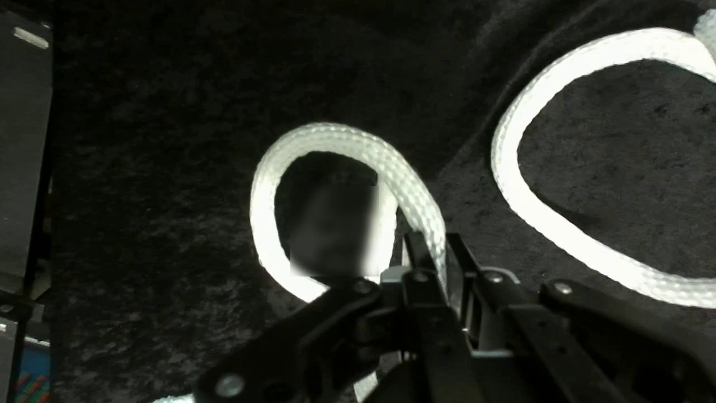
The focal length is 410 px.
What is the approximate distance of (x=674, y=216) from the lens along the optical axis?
0.812 ft

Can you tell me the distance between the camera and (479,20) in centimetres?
20.2

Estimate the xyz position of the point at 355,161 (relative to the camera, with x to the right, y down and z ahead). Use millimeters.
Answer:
(-2, -24, 229)

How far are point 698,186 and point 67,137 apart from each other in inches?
14.00

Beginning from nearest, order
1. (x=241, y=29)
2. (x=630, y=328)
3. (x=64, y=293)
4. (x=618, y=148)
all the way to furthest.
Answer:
(x=630, y=328)
(x=241, y=29)
(x=618, y=148)
(x=64, y=293)

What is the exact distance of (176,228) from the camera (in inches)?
9.53

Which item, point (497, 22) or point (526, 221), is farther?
point (526, 221)

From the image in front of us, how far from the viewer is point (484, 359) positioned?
0.094 metres

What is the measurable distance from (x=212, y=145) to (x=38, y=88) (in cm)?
17.3

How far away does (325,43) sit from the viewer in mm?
204

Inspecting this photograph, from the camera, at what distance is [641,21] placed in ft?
0.668

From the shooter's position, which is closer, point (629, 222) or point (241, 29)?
point (241, 29)

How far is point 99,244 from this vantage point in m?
0.245

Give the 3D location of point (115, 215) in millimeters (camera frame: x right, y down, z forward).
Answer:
(-141, 7, 238)

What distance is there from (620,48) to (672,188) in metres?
0.098

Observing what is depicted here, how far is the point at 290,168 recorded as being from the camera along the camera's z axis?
0.230 metres

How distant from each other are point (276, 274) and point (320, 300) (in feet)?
0.447

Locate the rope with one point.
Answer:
(403, 173)
